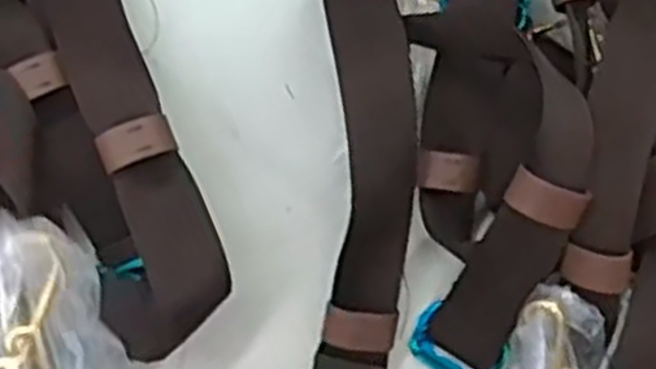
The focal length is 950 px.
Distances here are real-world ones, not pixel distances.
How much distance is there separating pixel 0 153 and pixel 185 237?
88 millimetres

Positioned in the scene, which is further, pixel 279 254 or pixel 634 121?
pixel 279 254

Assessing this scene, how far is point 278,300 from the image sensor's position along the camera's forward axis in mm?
470

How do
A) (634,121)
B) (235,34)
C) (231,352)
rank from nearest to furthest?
(634,121) → (231,352) → (235,34)

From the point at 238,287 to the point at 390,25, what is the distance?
14.5cm

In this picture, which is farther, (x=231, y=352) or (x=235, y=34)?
(x=235, y=34)

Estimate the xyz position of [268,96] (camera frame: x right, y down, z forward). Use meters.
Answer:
(-0.031, -0.046, 0.499)

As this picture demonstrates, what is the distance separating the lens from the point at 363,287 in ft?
1.460

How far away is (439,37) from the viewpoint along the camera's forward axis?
0.476 m

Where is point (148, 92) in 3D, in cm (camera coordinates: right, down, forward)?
(-8.2, -4.3, 45.2)

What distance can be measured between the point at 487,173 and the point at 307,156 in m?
0.093

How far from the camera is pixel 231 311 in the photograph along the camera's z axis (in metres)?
0.464

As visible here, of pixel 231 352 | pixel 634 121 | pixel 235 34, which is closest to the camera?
pixel 634 121

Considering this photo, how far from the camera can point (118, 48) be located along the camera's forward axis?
18.17 inches

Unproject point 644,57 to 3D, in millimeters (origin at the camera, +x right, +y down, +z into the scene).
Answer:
(145, -58, 421)

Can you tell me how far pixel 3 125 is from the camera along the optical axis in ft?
1.463

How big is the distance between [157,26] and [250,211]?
0.107 metres

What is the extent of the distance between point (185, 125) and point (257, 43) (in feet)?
0.190

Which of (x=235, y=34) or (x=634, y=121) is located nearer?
(x=634, y=121)

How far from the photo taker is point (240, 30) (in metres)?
0.508

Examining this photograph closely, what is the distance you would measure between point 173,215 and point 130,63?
76 mm

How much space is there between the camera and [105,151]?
43.9 centimetres

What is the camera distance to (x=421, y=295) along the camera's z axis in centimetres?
46.2
